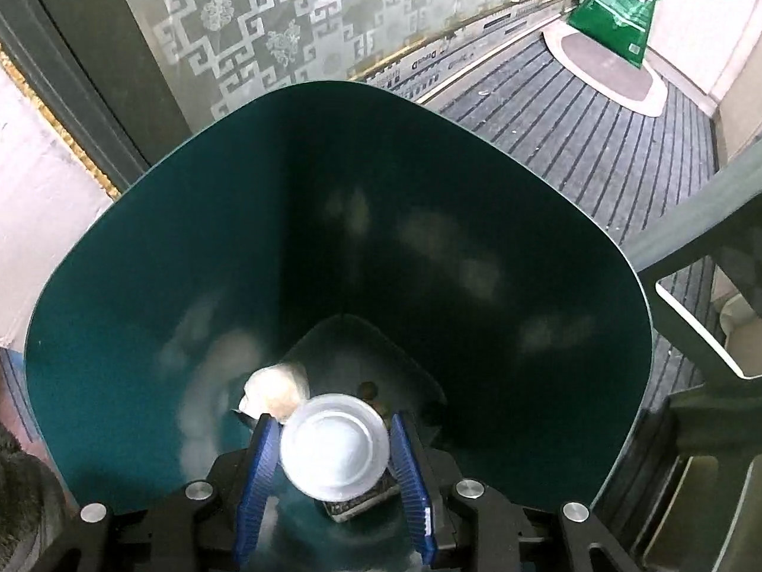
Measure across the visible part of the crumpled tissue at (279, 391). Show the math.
Physical span ≈ 6.7 cm
Opposite edges: (244, 389), (308, 394)
Span in the image = √((308 - 244)² + (394 - 389)²) = 64 px
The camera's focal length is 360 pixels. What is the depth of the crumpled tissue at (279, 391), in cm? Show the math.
Distance = focal length × physical span / span in the image = 360 × 6.7 / 64 = 37.7 cm
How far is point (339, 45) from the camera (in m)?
0.295
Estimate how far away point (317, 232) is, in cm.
26.4
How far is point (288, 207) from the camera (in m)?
0.232
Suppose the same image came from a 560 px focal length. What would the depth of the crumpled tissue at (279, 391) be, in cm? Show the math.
Distance = focal length × physical span / span in the image = 560 × 6.7 / 64 = 58.6 cm
